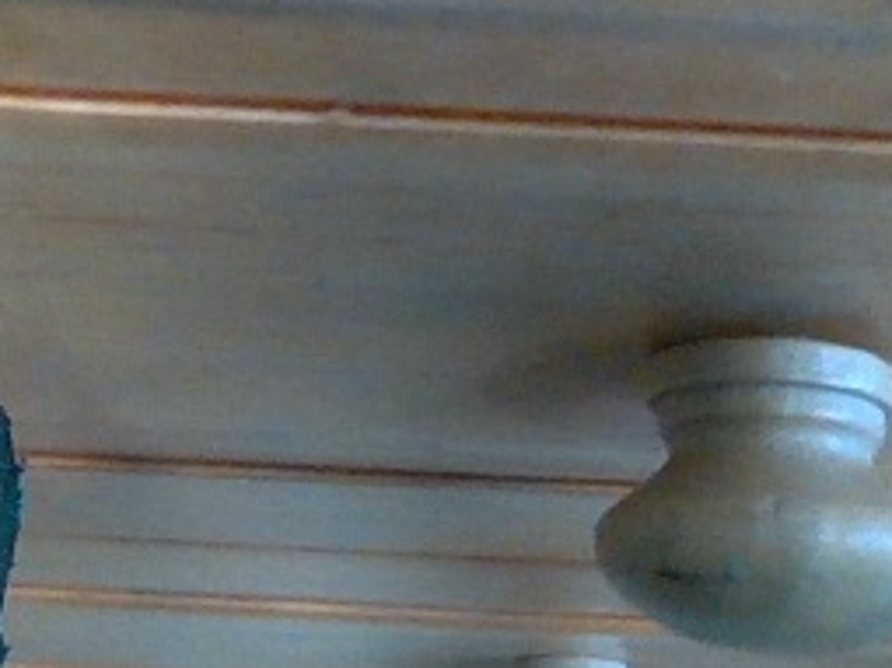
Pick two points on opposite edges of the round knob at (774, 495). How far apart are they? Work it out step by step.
True span ≈ 2.2 cm
Edge pixels: (774, 337), (774, 652)
Span in the image = 652 - 337 = 315 px
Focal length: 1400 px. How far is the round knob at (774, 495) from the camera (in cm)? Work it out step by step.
Depth = focal length × true span / span in the image = 1400 × 2.2 / 315 = 9.8 cm
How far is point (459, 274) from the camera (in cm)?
9.5
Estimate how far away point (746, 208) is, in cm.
8.4
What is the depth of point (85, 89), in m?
0.076
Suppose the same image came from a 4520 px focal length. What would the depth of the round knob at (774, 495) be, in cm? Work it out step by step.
Depth = focal length × true span / span in the image = 4520 × 2.2 / 315 = 31.6 cm
